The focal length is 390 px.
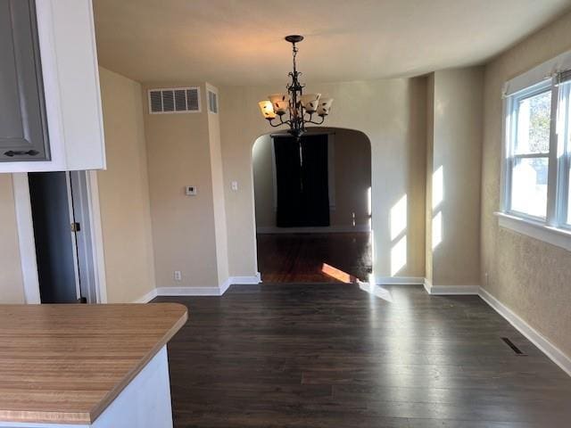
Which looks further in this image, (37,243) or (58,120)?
(37,243)

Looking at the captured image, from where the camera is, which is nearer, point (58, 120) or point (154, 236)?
point (58, 120)

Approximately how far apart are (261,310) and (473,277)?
8.14 feet

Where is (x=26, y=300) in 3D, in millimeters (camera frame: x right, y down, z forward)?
(-1613, 541, 2424)

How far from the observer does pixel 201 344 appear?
136 inches

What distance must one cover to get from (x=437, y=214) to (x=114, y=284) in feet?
11.8

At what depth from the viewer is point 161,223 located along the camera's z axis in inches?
189

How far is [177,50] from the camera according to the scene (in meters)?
3.24

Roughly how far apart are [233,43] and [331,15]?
877 millimetres

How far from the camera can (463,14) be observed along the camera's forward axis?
104 inches

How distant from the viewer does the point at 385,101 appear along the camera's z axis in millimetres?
4762

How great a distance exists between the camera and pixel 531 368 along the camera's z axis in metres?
2.86

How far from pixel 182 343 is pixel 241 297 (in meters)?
1.33

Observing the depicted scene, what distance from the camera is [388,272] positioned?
16.4 feet

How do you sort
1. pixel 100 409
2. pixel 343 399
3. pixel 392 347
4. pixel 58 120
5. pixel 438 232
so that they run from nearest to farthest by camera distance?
pixel 100 409 < pixel 58 120 < pixel 343 399 < pixel 392 347 < pixel 438 232

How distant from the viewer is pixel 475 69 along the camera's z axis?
14.0 feet

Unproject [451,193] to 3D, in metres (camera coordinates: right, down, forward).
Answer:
(1.90, -0.24, 4.45)

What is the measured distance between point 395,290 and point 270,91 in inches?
115

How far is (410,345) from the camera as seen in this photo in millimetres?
3289

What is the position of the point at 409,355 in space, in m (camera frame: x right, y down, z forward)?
(0.99, 1.13, 3.12)

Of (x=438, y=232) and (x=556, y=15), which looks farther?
(x=438, y=232)

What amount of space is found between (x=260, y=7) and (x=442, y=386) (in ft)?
9.08

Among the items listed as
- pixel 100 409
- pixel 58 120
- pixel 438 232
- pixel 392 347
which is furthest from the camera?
pixel 438 232
